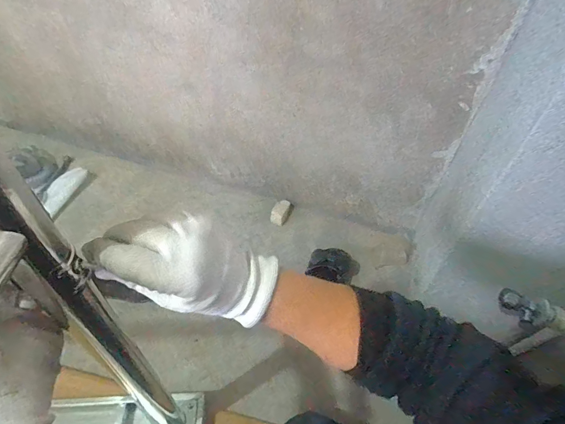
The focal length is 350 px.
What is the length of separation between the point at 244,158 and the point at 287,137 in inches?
6.43

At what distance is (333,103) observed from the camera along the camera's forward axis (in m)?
0.817

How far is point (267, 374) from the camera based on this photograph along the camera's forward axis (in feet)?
2.465

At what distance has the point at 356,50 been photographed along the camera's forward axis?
2.360 feet

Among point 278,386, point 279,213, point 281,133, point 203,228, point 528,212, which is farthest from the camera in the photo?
point 279,213

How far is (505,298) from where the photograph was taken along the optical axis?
64.1cm

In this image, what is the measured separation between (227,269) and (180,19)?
0.716 meters

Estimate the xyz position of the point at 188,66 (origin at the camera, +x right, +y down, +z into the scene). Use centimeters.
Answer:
(-23.0, -35.5, 85.9)

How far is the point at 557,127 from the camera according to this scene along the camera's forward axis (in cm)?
47.1

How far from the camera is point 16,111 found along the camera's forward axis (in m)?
1.216

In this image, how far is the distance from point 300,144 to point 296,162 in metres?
0.068

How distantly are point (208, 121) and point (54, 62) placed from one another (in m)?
0.466

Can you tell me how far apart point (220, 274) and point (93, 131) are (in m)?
1.073

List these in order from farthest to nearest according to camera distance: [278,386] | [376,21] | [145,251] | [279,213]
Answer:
[279,213], [278,386], [376,21], [145,251]

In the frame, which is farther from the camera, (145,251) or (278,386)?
(278,386)

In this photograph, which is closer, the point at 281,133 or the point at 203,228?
the point at 203,228

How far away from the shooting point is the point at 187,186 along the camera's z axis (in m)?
1.118

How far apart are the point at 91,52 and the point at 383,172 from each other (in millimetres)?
823

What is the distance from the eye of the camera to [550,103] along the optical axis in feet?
1.483

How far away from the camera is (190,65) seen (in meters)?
0.854

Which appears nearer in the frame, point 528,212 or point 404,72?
point 528,212

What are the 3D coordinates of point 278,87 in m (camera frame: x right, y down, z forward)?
(-0.009, -0.291, 0.821)

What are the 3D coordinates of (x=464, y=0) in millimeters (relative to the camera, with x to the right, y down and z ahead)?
(314, -365, 607)
